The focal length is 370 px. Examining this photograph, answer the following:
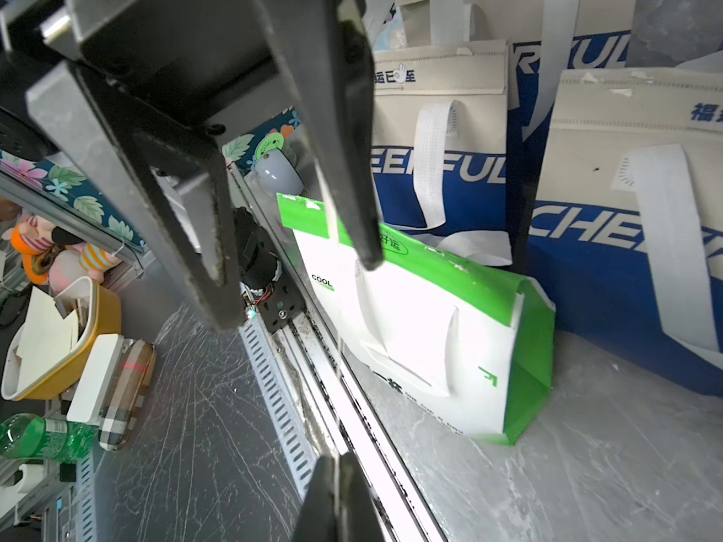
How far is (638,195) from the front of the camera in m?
0.241

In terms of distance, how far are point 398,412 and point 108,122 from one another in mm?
423

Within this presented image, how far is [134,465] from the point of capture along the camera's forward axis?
1.873 ft

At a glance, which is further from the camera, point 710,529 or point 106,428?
point 106,428

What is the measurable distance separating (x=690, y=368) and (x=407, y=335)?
22.0 centimetres

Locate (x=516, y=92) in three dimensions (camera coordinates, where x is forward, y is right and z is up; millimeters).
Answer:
(306, 121, 133)

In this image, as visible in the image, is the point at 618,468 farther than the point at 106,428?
No

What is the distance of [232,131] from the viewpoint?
0.487ft

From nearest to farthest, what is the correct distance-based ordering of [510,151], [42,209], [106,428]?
[510,151]
[106,428]
[42,209]

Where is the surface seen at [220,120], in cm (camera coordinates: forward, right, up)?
(13.9, -5.6, 5.5)

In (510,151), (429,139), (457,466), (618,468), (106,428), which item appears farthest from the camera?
(106,428)

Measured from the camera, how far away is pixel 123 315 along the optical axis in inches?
29.28

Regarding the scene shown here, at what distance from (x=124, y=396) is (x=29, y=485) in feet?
0.821

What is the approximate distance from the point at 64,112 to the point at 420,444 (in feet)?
1.411

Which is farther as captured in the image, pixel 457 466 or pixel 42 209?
pixel 42 209

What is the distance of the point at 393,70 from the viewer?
31.4 centimetres

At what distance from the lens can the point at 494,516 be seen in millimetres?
381

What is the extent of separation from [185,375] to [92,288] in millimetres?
279

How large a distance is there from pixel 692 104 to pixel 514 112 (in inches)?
4.60

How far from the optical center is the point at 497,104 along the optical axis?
0.296m

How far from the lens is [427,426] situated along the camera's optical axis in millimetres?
437

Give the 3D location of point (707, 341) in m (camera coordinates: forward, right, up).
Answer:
(0.258, 0.218, -0.042)

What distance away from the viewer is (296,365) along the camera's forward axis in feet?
1.728
